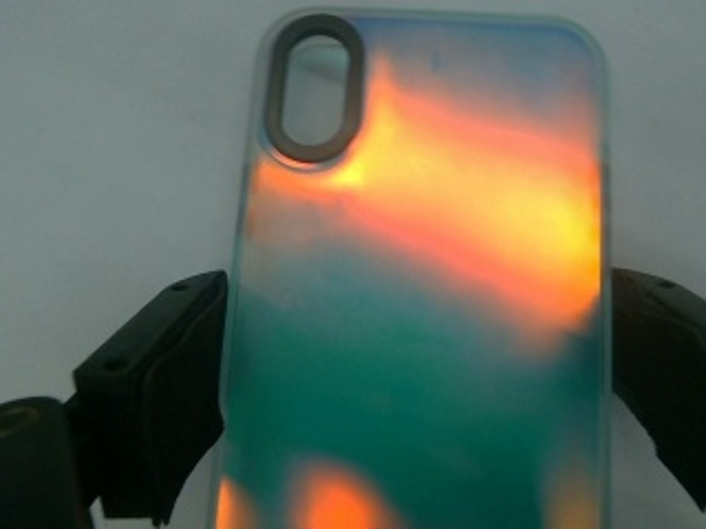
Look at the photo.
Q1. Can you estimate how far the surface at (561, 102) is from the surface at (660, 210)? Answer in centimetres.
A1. Around 4 cm.

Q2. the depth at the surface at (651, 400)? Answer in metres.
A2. It's about 0.07 m away.

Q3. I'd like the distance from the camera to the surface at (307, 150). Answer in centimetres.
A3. Looks like 9 cm.

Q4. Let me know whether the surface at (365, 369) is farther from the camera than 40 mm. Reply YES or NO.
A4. YES.

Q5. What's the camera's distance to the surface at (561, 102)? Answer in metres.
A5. Around 0.08 m.

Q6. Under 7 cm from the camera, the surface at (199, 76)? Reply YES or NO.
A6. NO.

